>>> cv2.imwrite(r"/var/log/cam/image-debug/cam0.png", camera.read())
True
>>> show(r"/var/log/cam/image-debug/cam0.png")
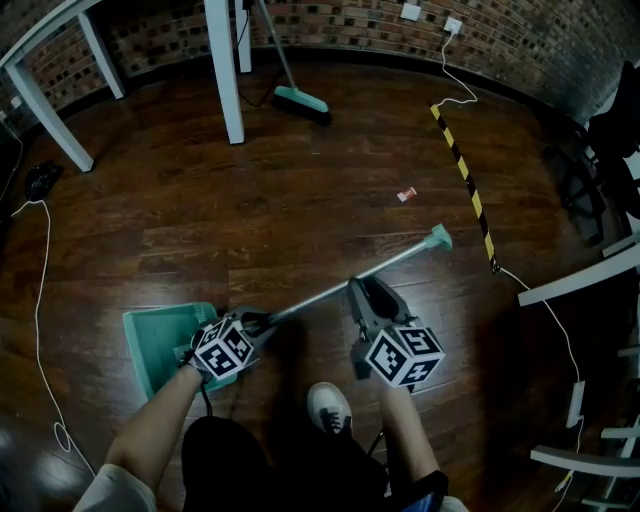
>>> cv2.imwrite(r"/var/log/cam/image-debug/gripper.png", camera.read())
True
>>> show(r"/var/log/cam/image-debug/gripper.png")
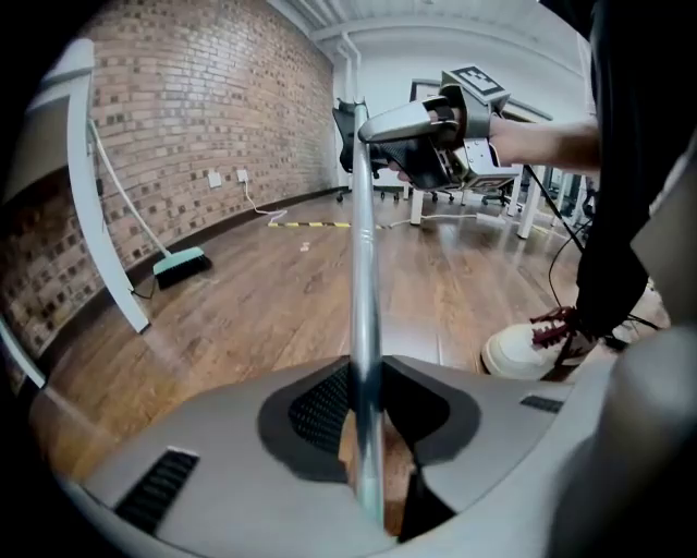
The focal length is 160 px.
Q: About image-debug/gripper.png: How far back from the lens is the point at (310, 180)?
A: Somewhere near 190.5 cm.
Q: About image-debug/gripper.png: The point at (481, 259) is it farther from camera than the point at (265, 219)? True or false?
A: False
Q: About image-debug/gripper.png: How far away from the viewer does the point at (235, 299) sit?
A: Maybe 38.0 cm.
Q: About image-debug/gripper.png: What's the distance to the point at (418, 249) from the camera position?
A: About 58.5 cm from the camera.
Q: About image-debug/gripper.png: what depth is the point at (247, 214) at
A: It's roughly 115.2 cm from the lens.
